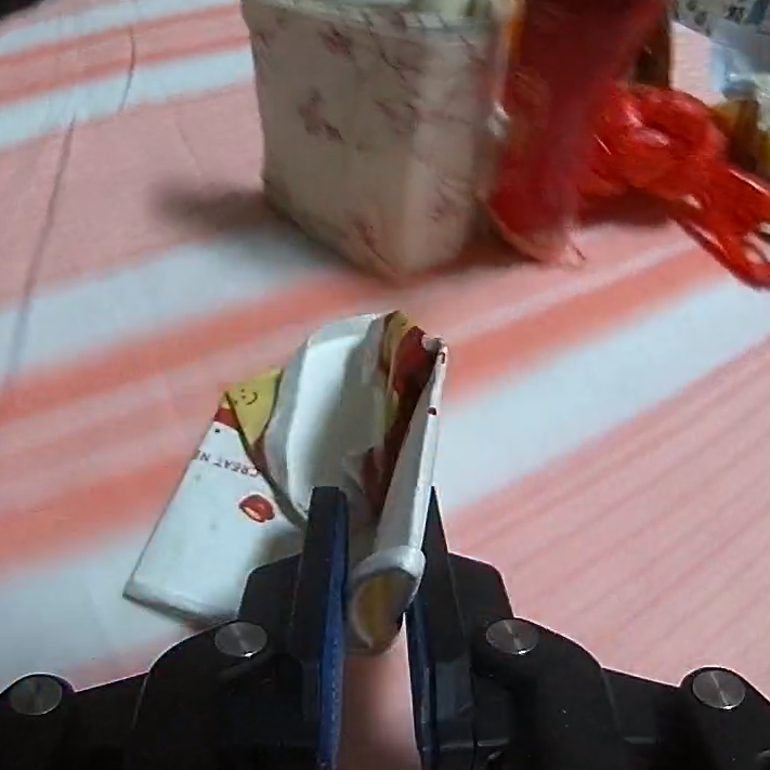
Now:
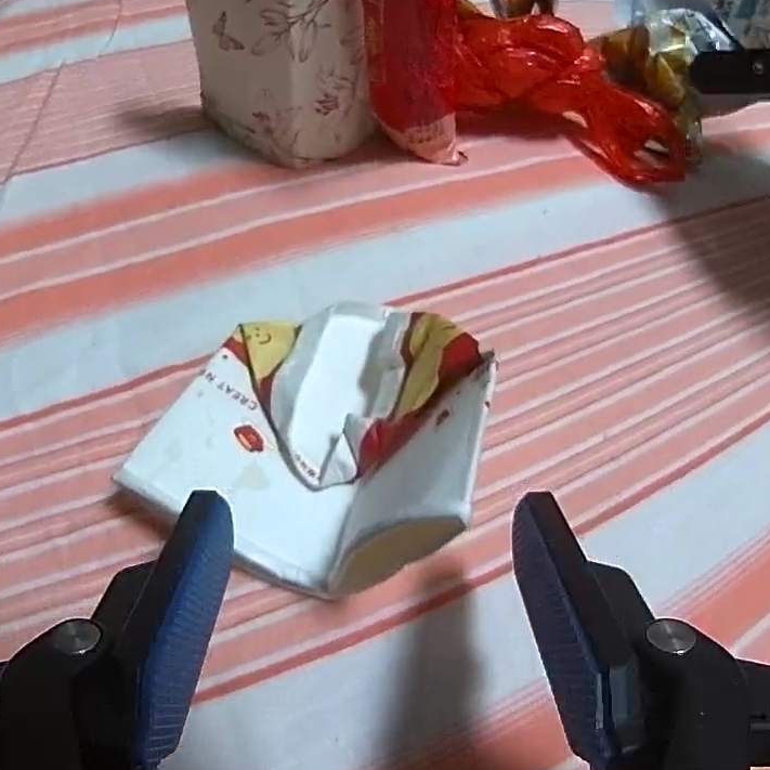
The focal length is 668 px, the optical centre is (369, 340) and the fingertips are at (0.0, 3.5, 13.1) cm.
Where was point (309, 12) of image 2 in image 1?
[444, 105]
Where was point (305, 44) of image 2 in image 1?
[433, 143]
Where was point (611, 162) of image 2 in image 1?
[727, 254]
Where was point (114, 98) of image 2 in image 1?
[147, 172]
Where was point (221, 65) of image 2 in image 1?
[304, 151]
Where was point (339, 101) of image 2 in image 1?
[457, 204]
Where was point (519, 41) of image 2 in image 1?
[646, 121]
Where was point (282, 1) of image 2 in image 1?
[411, 89]
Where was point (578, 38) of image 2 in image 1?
[709, 119]
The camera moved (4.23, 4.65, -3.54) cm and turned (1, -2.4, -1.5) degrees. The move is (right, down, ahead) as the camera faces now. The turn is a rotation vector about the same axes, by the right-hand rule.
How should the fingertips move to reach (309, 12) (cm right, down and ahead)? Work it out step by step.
Same point in image 1: (444, 105)
Lens distortion: large, but it has little effect on this depth
With the camera's turn undone = (444, 105) rotated by (-1, 2.4, 1.5) degrees = (478, 119)
Shift in x = 478 - 309 = 169 px
Pixels from centre = 478 - 369 = 109 px
Depth = (focal length × move right - pixels from centre × move ahead) / shift = (668 × 4.23 - 109 × (-3.54)) / 169 = (2825.64 - (-385.86)) / 169 = 3211.5 / 169 = 19.0 cm
Right of the camera ≈ -1.9 cm
Down from the camera ≈ -10.2 cm
Offset = (right, down, depth) - fingertips = (-1.9, -10.2, 19.0) - (0.0, 3.5, 13.1) = (-1.9, -13.7, 5.9) cm
Is that point where the fingertips would close? no
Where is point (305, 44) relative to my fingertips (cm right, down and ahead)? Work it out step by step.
Same point in image 1: (433, 143)
Lens distortion: large, but it has little effect on this depth
With the camera's turn undone = (433, 143) rotated by (-1, 2.4, 1.5) degrees = (466, 157)
Shift in x = 466 - 305 = 161 px
Pixels from centre = 466 - 369 = 97 px
Depth = (focal length × move right - pixels from centre × move ahead) / shift = (668 × 4.23 - 97 × (-3.54)) / 161 = (2825.64 - (-343.38)) / 161 = 3169.02 / 161 = 19.7 cm
Right of the camera ≈ -2.0 cm
Down from the camera ≈ -9.4 cm
Offset = (right, down, depth) - fingertips = (-2.0, -9.4, 19.7) - (0.0, 3.5, 13.1) = (-2.0, -12.9, 6.6) cm
Is that point where the fingertips would close? no
